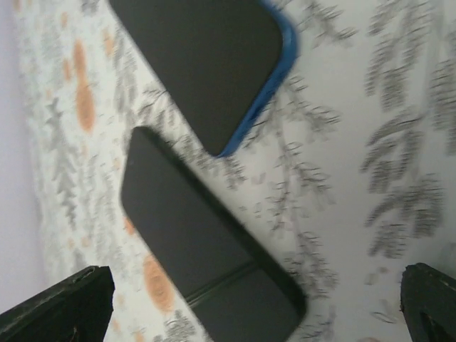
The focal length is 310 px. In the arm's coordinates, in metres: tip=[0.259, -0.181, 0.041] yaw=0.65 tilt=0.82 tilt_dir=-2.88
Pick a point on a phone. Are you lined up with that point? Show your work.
Phone: pixel (216, 45)
Spot straight below the gripper: (322, 247)
Offset right in the image ≈ -0.048 m
Offset up in the image ≈ 0.082 m
Image right, in the arm's axes = (cos(yaw), sin(yaw)) = (cos(0.65), sin(0.65)) = (0.796, 0.605)
Image up, in the arm's axes = (-sin(yaw), cos(yaw)) = (-0.605, 0.796)
Move = offset right × image right + offset up × image up = -0.048 × (0.796, 0.605) + 0.082 × (-0.605, 0.796) = (-0.088, 0.036) m
New position = tip + move = (0.259, -0.181) + (-0.088, 0.036) = (0.171, -0.145) m
Length of the move = √((-0.088)² + 0.036²) = 0.095 m
Lined up (within 0.02 m)? 0.095 ≥ 0.02, so no
